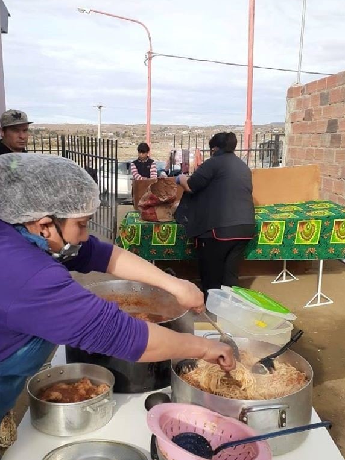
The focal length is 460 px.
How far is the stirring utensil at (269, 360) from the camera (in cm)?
161.0
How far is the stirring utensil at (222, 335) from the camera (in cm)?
174.0
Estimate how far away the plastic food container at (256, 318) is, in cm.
200.0
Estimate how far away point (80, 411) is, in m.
1.459
